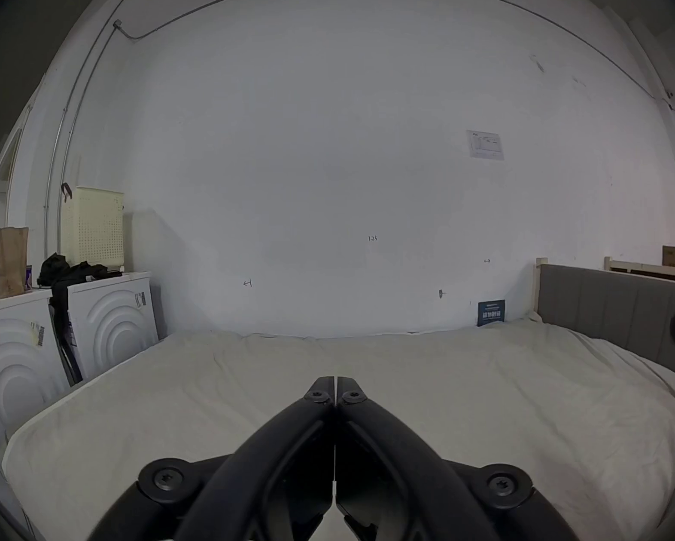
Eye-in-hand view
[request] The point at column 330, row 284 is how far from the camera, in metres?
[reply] 1.172m
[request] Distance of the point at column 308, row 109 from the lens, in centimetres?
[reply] 109.9cm
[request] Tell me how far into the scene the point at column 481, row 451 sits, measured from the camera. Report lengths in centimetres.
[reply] 35.0cm
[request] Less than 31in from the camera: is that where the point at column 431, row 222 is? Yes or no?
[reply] no
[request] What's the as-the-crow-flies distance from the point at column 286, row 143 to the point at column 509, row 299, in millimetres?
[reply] 1449mm
